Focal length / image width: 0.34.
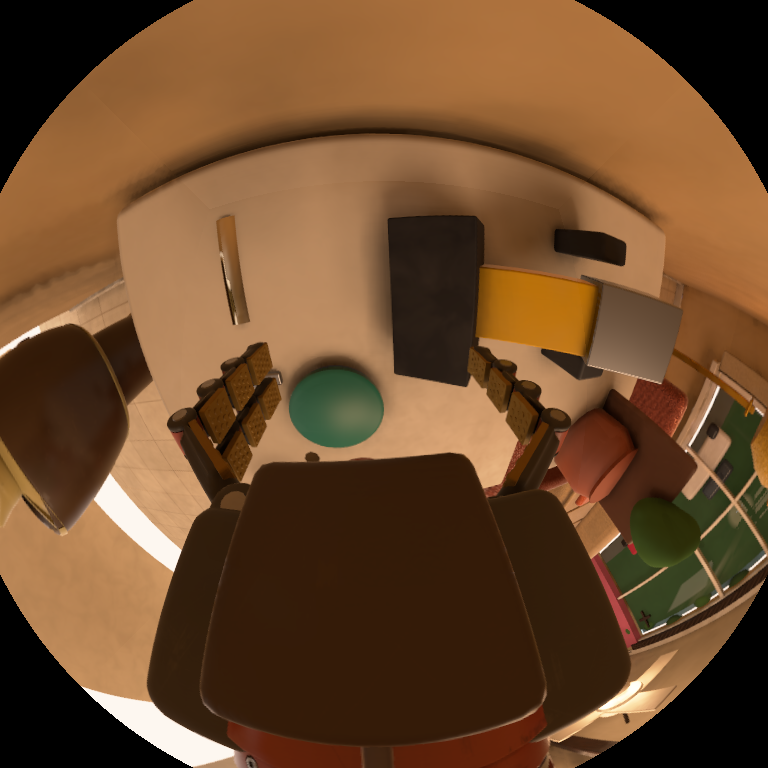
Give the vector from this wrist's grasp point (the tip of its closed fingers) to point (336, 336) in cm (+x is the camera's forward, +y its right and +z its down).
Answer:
(13.2, -4.8, -4.3)

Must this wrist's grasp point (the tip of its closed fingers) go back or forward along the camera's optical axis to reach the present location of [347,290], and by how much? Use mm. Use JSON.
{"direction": "forward", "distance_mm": 107}

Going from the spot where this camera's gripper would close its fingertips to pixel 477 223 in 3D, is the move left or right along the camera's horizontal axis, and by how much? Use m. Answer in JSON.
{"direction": "right", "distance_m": 0.084}

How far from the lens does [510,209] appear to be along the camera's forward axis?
0.243 m

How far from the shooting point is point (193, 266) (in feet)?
0.745

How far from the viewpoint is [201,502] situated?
1790 mm

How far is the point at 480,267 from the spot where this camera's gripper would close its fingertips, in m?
0.140

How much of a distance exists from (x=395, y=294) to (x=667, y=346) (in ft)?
0.917

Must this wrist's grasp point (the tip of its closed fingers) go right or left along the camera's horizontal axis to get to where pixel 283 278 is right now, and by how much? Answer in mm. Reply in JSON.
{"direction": "left", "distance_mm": 104}

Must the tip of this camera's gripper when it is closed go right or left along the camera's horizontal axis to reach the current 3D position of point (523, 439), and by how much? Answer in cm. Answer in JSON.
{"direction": "right", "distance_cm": 7.3}

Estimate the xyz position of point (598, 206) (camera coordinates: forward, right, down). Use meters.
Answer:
(0.235, 0.337, -0.279)

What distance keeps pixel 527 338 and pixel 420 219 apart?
0.146 m

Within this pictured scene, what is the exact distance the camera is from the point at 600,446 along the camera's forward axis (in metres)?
0.371

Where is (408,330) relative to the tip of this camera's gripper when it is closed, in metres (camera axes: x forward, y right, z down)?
(0.077, 0.032, -0.038)

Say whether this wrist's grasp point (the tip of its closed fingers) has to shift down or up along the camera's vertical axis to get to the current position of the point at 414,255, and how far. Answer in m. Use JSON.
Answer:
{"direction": "up", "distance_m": 0.099}

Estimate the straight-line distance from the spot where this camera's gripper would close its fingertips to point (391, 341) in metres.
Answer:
0.151

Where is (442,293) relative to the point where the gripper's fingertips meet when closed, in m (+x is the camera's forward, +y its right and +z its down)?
(0.045, 0.060, -0.066)

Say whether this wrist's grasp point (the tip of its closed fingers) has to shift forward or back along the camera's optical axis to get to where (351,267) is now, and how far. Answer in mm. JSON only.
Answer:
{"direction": "forward", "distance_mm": 95}

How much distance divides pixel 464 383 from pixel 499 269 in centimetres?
11.4

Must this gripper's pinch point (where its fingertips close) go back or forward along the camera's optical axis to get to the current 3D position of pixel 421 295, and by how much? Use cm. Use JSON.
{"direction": "forward", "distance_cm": 5.4}
